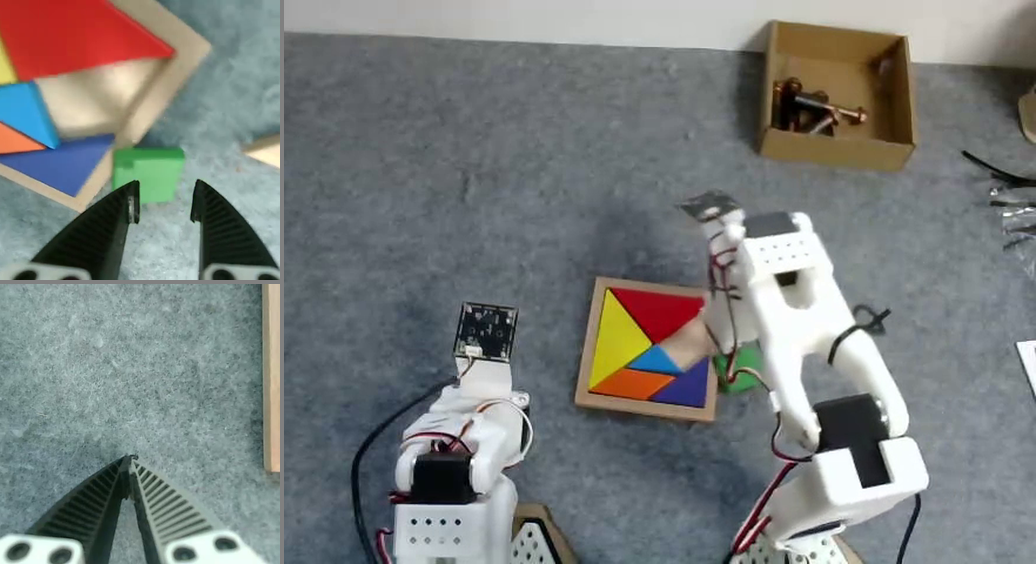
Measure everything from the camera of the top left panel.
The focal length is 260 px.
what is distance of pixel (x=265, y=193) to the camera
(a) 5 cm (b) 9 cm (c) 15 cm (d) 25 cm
c
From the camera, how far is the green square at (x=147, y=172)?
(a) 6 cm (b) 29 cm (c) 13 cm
c
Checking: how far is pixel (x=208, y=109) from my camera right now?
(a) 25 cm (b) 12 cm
b
